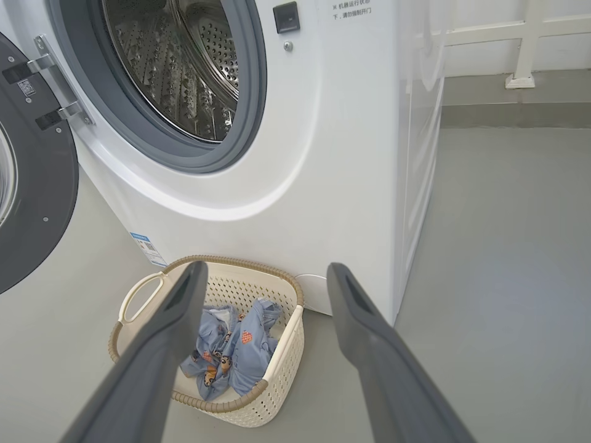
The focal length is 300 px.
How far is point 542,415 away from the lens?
1.249 ft

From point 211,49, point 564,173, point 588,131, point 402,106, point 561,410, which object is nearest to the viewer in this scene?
point 402,106

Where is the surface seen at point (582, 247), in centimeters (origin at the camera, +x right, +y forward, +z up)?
(49.4, 55.9, -4.4)

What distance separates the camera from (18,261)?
44.0cm

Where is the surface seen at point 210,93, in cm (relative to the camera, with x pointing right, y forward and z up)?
(-16.4, 56.3, 24.8)

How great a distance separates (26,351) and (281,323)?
2.012 ft

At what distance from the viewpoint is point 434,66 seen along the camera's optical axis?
0.413 meters

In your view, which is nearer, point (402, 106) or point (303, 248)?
point (402, 106)

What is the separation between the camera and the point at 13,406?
1.633 ft

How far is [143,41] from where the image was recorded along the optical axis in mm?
475

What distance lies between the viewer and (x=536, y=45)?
2.782 ft

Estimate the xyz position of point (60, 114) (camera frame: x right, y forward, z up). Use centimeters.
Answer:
(-36.5, 41.9, 16.7)

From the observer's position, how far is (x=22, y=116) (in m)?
0.382

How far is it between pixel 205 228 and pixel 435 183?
57.4 centimetres

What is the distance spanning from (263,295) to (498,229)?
47.4cm

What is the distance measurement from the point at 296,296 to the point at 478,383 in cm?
26.5

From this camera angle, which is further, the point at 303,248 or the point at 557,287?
the point at 557,287

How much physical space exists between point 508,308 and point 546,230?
0.210 meters

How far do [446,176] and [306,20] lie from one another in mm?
657

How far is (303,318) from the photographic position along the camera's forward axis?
1.804 feet

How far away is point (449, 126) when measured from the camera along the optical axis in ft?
3.121

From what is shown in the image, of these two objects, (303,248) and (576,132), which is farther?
(576,132)

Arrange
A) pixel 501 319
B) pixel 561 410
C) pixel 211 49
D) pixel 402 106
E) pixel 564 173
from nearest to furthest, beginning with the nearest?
pixel 402 106 < pixel 561 410 < pixel 501 319 < pixel 211 49 < pixel 564 173
